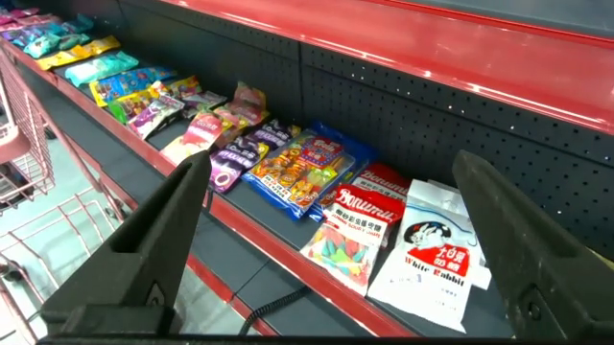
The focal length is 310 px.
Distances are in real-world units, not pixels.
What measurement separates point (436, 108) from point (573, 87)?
0.426 meters

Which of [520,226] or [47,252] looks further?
[47,252]

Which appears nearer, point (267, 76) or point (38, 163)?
point (38, 163)

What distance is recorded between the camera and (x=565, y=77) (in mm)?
157

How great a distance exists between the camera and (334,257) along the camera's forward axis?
1.691ft

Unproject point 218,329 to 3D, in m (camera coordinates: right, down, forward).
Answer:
(-0.274, 0.482, 0.968)

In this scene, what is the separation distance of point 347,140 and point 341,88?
11.5 cm

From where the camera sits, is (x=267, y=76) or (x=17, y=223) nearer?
(x=267, y=76)

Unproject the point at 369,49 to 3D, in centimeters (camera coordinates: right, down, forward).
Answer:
(4.1, -8.2, 21.2)

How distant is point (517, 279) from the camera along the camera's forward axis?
87mm

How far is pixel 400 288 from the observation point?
473 mm

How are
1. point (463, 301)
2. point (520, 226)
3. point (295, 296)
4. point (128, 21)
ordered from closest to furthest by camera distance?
1. point (520, 226)
2. point (463, 301)
3. point (295, 296)
4. point (128, 21)

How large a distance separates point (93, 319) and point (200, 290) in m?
1.086

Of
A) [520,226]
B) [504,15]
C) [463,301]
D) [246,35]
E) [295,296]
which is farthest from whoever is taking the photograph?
[295,296]

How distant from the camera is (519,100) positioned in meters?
0.170

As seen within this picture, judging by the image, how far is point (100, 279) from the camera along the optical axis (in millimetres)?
71

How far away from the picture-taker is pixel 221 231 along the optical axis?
106.9cm

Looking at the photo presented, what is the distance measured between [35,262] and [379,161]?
1257mm

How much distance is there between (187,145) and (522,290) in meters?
0.746

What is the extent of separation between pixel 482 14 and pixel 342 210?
418mm

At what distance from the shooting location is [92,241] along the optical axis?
1.197 metres

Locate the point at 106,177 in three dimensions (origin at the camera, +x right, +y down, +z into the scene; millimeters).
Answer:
(-849, 24, 1328)

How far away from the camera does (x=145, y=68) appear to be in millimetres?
1045
